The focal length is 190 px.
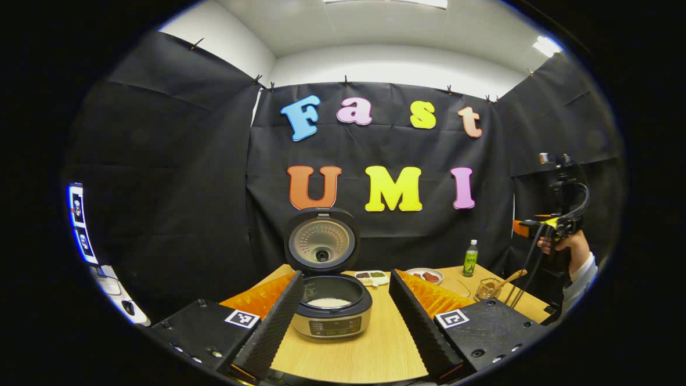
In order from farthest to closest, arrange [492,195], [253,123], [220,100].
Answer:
[253,123] → [492,195] → [220,100]

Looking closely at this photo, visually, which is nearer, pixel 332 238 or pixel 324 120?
pixel 332 238

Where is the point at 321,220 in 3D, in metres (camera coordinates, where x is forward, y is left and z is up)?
(0.502, 0.059, -0.085)

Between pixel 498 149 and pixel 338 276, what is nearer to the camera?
pixel 338 276

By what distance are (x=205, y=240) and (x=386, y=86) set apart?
153.7 centimetres

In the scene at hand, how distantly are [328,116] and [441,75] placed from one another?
1095 millimetres

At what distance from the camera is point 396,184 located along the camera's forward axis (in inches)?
40.54

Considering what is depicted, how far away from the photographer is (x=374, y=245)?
1003 millimetres

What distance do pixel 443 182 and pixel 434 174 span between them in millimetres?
79

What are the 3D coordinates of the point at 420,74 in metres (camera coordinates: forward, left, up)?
(1.119, -0.615, 1.106)

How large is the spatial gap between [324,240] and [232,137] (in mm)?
874

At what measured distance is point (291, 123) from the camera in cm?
107.8

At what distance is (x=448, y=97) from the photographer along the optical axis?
1.026 meters

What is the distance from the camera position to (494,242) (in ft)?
2.704

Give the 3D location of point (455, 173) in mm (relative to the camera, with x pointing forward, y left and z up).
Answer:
(984, -693, 141)

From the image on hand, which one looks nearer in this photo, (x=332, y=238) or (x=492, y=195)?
(x=332, y=238)

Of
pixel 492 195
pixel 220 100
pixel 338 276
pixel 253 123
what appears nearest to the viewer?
pixel 338 276

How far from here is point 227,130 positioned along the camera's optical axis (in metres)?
0.858

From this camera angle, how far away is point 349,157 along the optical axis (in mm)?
1055

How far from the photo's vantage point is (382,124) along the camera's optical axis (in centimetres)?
105.3

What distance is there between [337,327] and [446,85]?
1.747 m

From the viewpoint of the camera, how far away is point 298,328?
34.1 centimetres

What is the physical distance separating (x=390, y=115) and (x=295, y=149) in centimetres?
64.7
